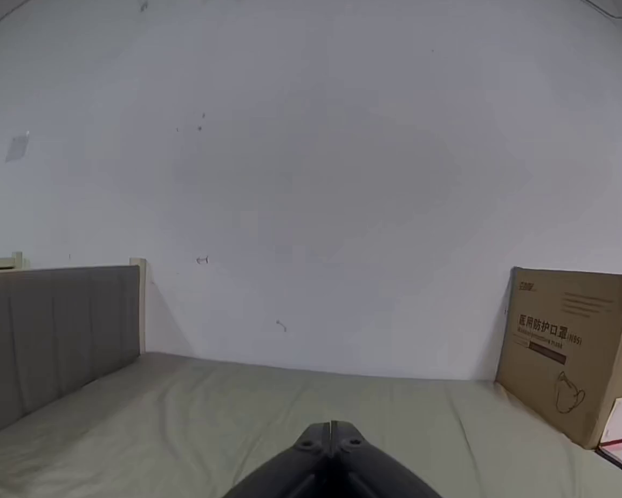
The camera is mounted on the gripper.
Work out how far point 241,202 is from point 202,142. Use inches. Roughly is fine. 13 inches
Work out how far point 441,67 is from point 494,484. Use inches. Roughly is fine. 60 inches
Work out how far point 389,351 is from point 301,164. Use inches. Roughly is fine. 31 inches
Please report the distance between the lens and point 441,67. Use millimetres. 1160 millimetres
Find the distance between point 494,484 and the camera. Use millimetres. 417 millimetres
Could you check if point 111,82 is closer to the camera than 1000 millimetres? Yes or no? no
